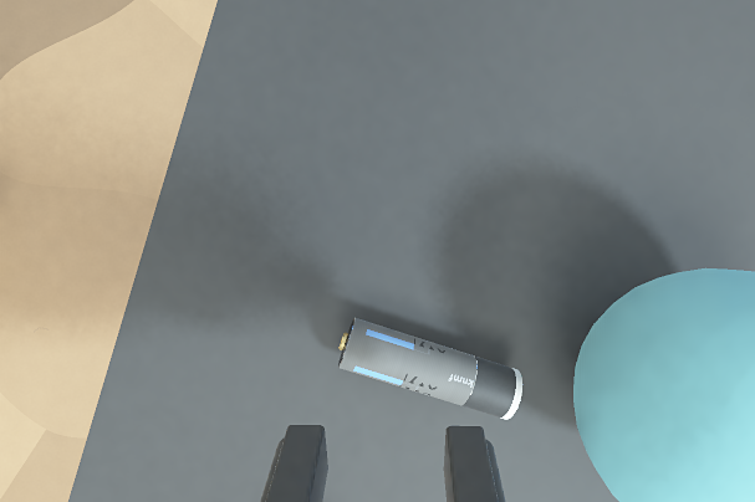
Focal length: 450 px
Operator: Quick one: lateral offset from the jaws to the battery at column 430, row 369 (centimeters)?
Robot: The left/right displacement of the battery at column 430, row 369 relative to the tool tip is 1.1 centimeters to the right.
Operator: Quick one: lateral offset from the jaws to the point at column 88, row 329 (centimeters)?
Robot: The left/right displacement of the point at column 88, row 329 relative to the tool tip is 8.4 centimeters to the left.
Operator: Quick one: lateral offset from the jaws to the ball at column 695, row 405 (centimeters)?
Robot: The left/right displacement of the ball at column 695, row 405 relative to the tool tip is 5.8 centimeters to the right.
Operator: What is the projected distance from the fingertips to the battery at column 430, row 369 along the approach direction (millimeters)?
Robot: Projected onto the approach axis, the distance from the fingertips to the battery at column 430, row 369 comes to 29 millimeters.
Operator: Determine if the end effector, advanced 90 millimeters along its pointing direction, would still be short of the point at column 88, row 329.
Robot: nope
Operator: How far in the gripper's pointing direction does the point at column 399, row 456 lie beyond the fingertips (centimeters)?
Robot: The point at column 399, row 456 lies ahead of the gripper tips, along the gripper axis, by 2.9 centimeters.
